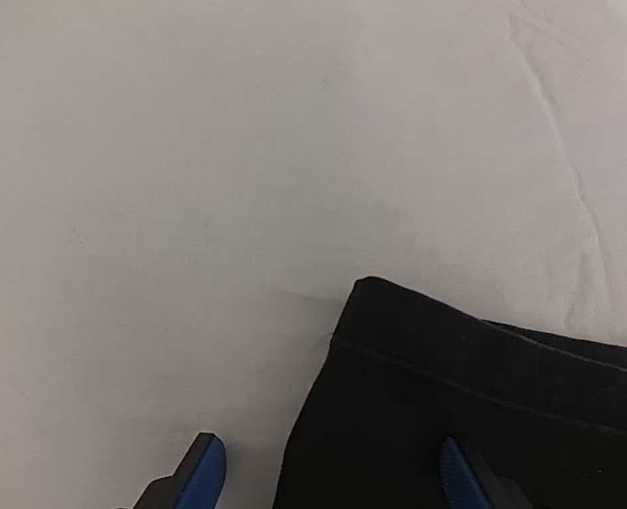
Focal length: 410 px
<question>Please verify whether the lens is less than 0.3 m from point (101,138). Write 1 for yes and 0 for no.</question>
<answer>1</answer>
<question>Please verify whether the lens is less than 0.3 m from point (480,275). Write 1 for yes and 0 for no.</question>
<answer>1</answer>
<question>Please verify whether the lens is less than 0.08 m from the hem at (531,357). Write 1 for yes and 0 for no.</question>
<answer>0</answer>
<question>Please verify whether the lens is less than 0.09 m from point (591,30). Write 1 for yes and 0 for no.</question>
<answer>0</answer>
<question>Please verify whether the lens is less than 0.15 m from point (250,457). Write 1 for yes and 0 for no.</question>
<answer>1</answer>
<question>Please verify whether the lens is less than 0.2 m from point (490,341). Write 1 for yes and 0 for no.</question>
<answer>1</answer>
